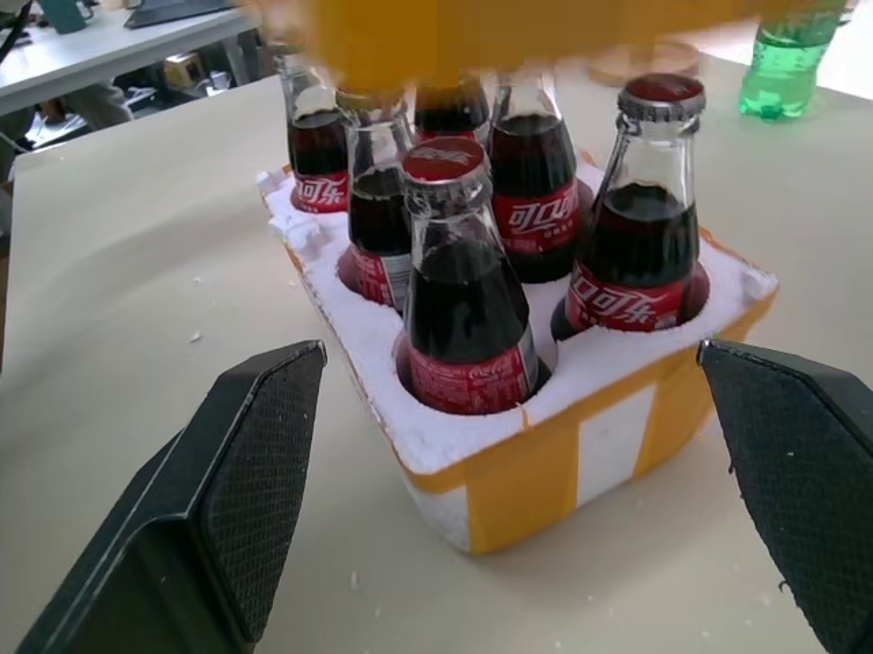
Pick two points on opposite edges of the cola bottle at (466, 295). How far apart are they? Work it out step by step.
Physical size: about 9.4 cm
Edges: (449, 138), (479, 413)
Size in pixels = sqrt((479 - 449)^2 + (413 - 138)^2) = 277 px
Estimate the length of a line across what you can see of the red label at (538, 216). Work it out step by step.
Physical size: about 2.5 cm
Edges: (535, 198), (546, 250)
Size in pixels = sqrt((546 - 535)^2 + (250 - 198)^2) = 53 px
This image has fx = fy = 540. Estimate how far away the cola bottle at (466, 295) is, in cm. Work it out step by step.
Distance from the camera = focal length * physical size / size in pixels = 540 * 9.4 / 277 = 18.3 cm
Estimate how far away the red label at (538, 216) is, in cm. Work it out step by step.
Distance from the camera = focal length * physical size / size in pixels = 540 * 2.5 / 53 = 25.5 cm
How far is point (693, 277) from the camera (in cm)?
21.0
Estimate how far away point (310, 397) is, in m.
0.093
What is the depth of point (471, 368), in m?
0.183
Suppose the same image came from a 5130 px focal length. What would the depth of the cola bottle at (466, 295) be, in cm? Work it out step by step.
Distance from the camera = focal length * physical size / size in pixels = 5130 * 9.4 / 277 = 174.1 cm
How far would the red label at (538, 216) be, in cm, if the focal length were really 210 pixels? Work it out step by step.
Distance from the camera = focal length * physical size / size in pixels = 210 * 2.5 / 53 = 9.9 cm
